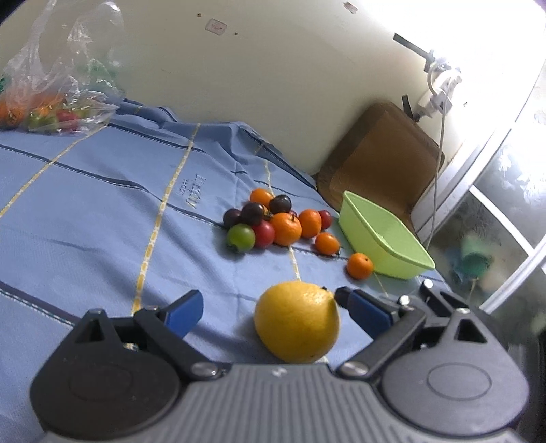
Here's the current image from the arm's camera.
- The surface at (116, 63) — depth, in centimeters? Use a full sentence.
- The range from the camera to the surface at (116, 63) is 26.2 cm.
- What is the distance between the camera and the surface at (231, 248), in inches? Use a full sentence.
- In this image, the depth of the surface at (231, 248) is roughly 9.7 in.
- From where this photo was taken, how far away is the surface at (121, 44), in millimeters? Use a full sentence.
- Relative to the camera, the surface at (121, 44) sits at a depth of 285 mm.
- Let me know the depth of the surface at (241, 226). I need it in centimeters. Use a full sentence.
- Along the camera's viewing axis, the surface at (241, 226) is 24.7 cm out.
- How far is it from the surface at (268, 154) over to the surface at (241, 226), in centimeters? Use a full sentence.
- The surface at (241, 226) lies at a distance from the surface at (268, 154) of about 30.5 cm.
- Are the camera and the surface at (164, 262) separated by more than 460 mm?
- Nope
